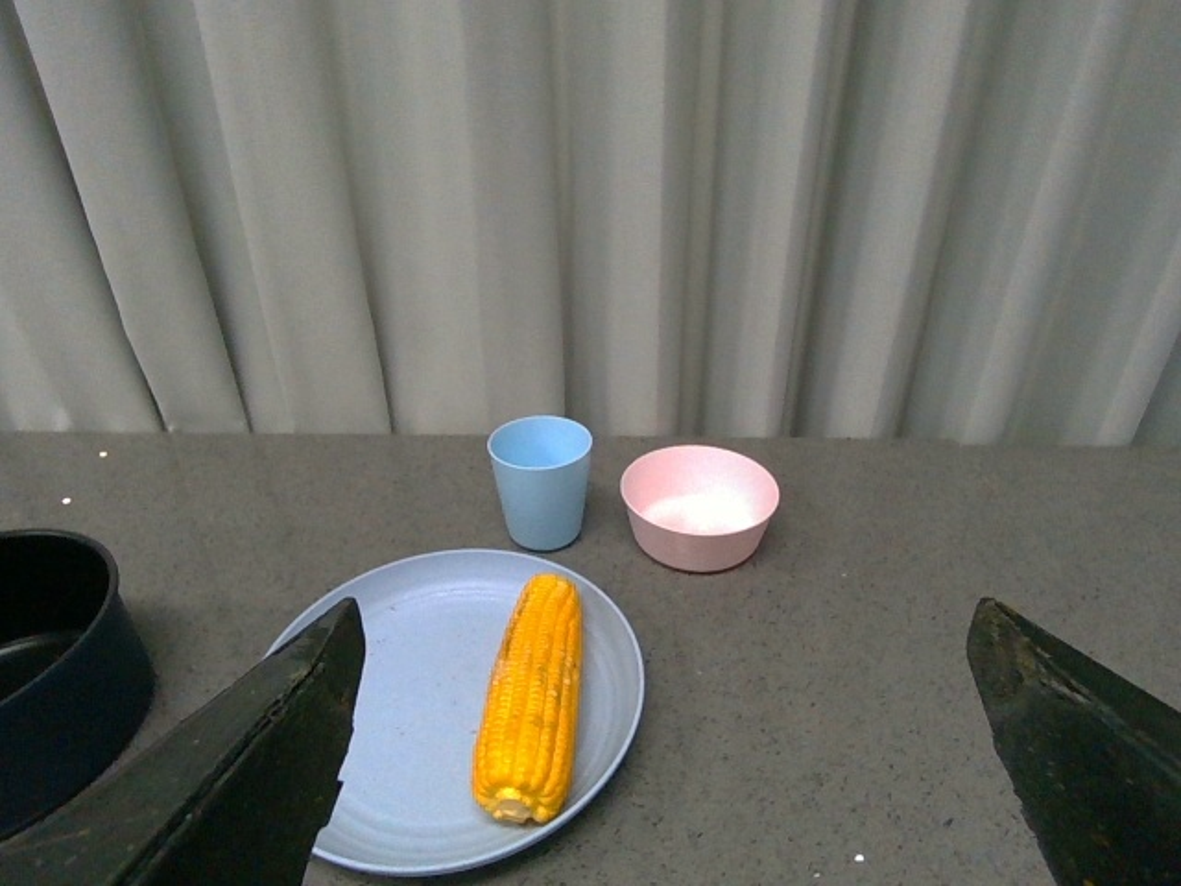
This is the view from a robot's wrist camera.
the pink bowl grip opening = 11.3 cm
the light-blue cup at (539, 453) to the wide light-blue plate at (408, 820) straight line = 28.6 cm
